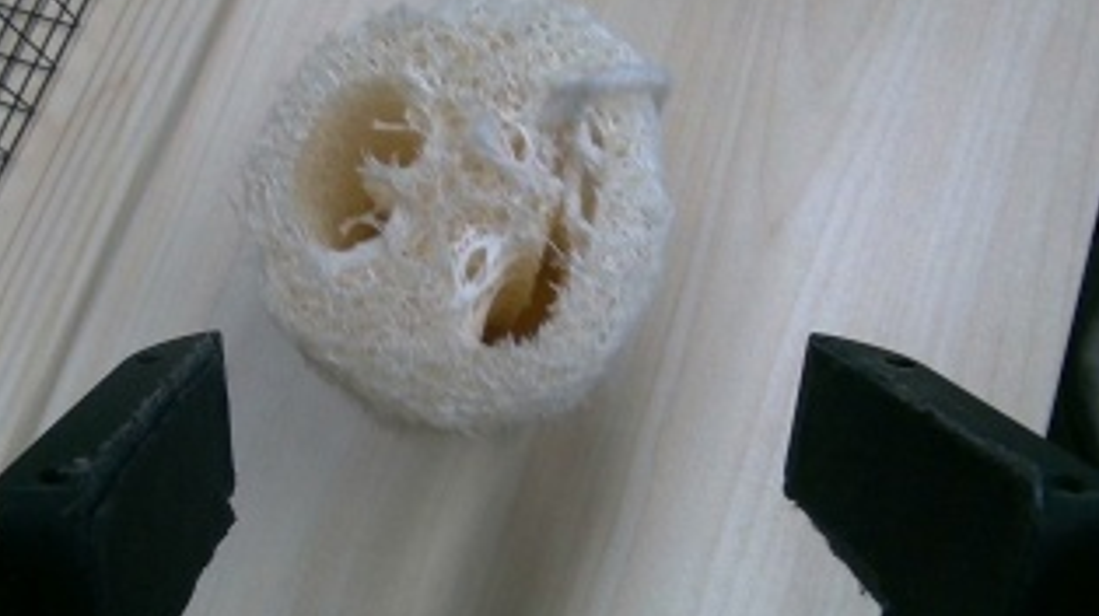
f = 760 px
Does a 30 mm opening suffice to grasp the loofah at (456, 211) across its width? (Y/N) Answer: N
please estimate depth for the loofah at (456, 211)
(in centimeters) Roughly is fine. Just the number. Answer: 10
